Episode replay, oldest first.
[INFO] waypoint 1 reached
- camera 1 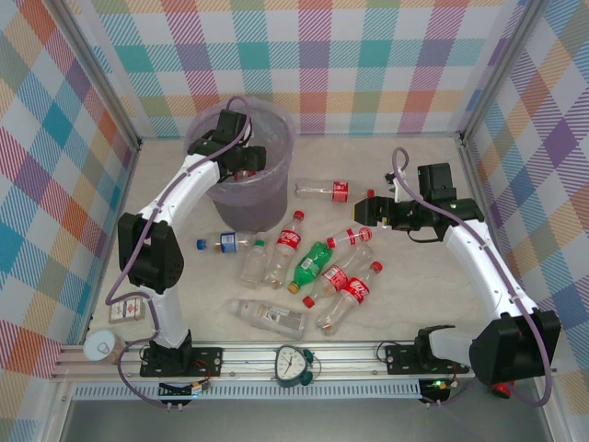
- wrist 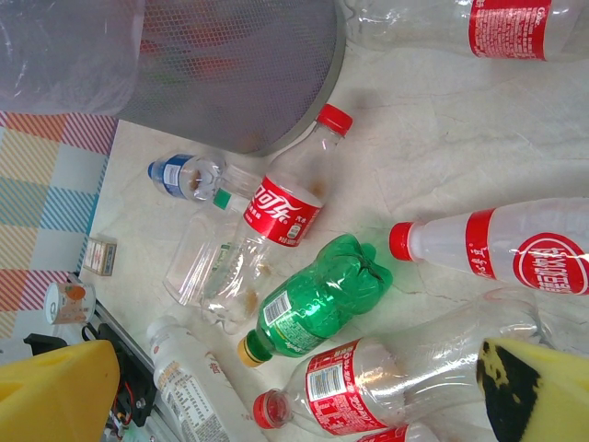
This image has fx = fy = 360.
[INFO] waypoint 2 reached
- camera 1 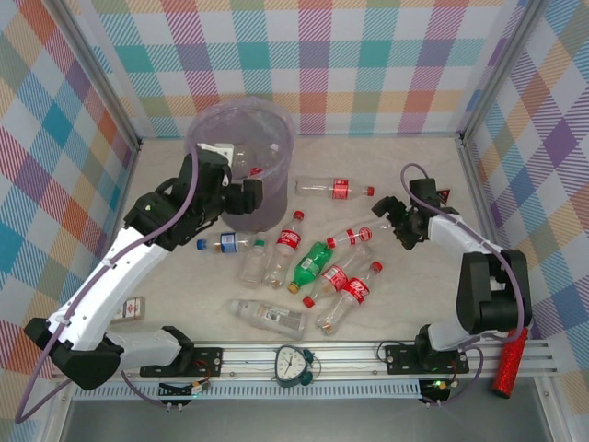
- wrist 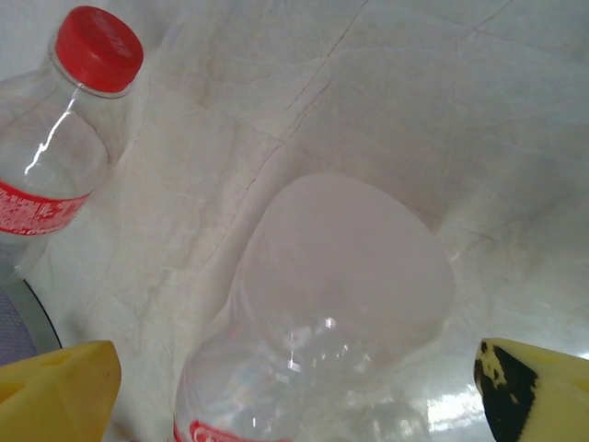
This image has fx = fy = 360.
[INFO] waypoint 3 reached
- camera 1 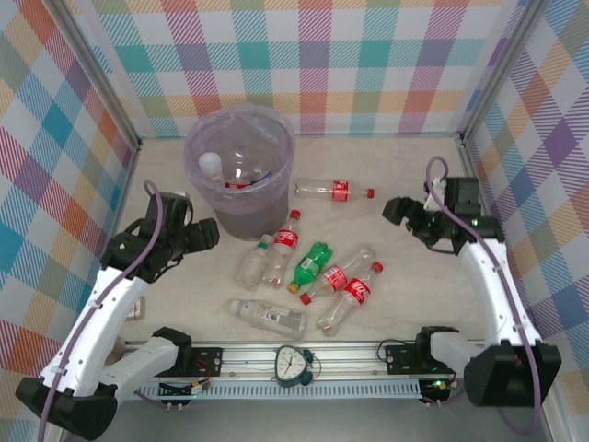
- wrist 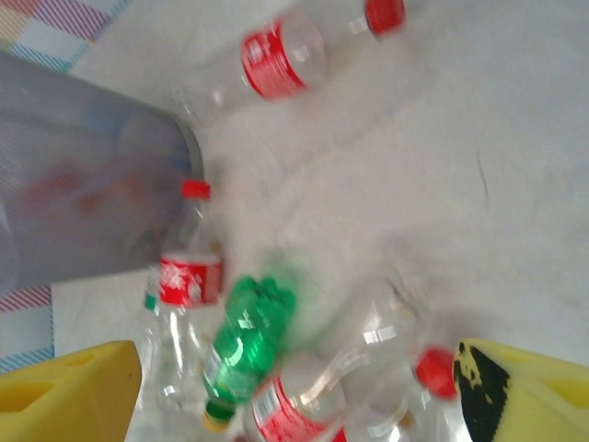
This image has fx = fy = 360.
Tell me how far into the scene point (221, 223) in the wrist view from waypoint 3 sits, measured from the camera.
Approximately 40.9 cm.
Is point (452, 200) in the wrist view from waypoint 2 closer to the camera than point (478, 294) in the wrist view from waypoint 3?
Yes.
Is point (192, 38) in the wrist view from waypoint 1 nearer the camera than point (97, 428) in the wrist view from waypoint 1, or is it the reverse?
Point (97, 428) in the wrist view from waypoint 1.
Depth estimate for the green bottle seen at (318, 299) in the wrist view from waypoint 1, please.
Approximately 27.9 cm.
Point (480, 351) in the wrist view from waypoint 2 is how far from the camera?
Approximately 9.1 cm.
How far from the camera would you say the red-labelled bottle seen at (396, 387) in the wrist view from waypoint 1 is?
Approximately 23.9 cm.
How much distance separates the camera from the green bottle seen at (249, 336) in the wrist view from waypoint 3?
Approximately 30.8 cm.
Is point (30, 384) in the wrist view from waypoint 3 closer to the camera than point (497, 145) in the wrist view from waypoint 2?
Yes.
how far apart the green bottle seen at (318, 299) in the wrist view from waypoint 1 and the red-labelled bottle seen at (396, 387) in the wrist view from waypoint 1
Approximately 8.1 cm.
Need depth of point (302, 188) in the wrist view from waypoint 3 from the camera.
Approximately 33.8 cm.
